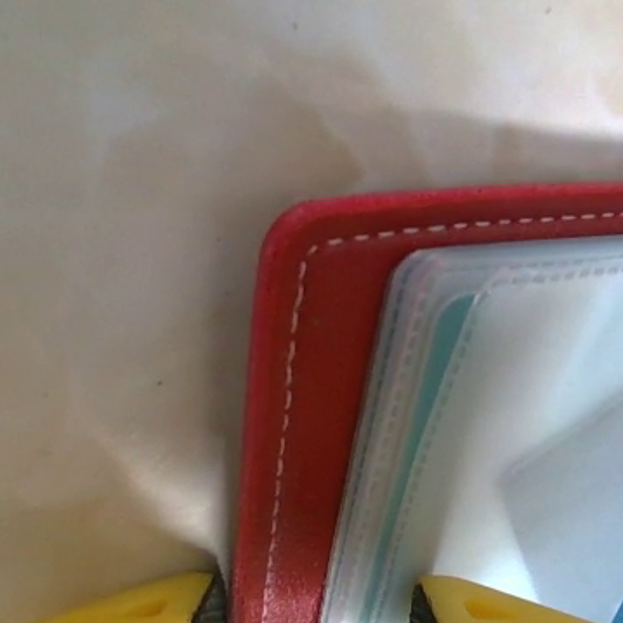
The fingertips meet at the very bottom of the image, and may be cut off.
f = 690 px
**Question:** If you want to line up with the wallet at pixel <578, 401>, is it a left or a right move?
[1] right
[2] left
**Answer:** 1

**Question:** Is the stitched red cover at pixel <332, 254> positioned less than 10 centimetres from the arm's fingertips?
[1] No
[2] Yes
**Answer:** 2

